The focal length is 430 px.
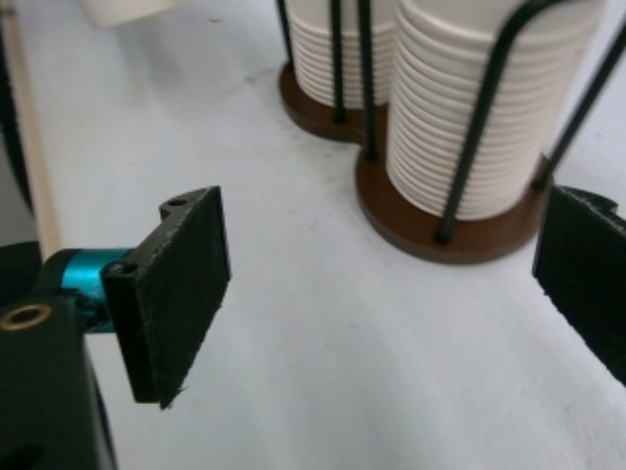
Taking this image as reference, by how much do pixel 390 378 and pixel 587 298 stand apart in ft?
0.347

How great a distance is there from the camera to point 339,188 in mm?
241

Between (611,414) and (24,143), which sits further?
(24,143)

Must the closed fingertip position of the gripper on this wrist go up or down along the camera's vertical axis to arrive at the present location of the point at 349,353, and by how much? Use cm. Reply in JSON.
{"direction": "down", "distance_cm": 4.6}

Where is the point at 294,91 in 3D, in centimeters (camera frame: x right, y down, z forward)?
(-1.1, -9.3, 27.7)

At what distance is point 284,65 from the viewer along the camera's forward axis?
11.50 inches

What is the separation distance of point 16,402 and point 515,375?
17.4 centimetres

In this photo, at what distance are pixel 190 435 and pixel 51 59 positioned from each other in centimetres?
31.8

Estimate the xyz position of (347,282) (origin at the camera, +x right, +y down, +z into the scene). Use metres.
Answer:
(0.017, 0.023, 0.206)

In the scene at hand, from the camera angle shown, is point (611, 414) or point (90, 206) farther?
point (90, 206)

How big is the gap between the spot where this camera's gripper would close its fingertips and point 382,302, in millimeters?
92

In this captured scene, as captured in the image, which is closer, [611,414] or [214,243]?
[214,243]

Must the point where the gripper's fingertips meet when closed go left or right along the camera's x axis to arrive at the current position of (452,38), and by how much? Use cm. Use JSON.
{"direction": "right", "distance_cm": 2.9}

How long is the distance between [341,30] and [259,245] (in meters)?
0.116

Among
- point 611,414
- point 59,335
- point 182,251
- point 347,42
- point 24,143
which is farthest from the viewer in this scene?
point 24,143

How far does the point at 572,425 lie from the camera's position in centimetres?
15.9

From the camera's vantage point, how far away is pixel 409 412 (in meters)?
0.170

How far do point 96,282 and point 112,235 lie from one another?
0.172 meters

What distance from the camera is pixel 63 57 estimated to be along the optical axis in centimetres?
34.7

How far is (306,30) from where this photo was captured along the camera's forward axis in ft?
0.765

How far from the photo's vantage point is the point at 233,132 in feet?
0.910

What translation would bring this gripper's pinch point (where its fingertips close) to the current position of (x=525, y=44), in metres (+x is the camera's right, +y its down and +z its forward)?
(0.051, -0.069, 0.022)

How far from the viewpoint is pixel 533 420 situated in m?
0.162

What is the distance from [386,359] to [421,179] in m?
0.084

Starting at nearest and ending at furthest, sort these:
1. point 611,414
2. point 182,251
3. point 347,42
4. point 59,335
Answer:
point 59,335, point 182,251, point 611,414, point 347,42

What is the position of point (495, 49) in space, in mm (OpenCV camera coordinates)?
(54, -55, 122)

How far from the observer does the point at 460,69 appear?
0.474 ft
